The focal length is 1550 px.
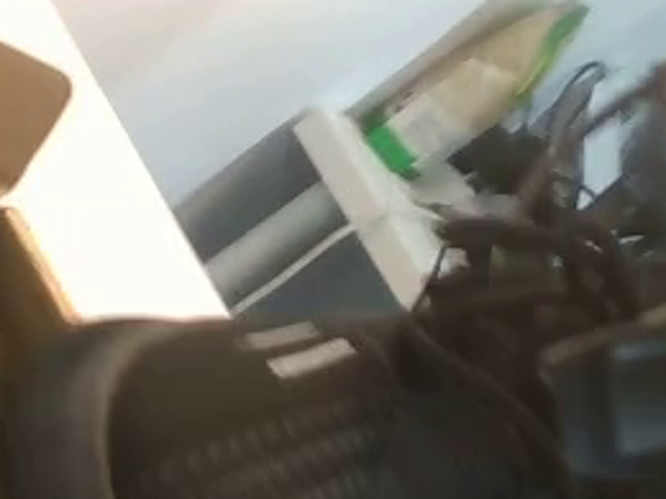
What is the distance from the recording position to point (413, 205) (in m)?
1.545

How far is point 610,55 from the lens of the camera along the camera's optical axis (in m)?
1.818

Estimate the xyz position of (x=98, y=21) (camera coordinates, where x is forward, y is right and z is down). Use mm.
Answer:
(1091, -161, -157)

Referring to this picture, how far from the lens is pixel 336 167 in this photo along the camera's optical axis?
1.479 metres

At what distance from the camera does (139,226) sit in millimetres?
875

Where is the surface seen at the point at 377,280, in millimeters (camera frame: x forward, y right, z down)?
(1481, 43, 29)

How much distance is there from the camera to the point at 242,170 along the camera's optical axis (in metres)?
1.486

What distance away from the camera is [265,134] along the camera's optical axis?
4.771ft

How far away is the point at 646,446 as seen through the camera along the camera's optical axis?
0.299 m

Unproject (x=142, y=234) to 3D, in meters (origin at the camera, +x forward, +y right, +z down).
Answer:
(0.871, -0.106, -0.008)

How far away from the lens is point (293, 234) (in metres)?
1.503

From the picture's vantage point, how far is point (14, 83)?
1.530 feet
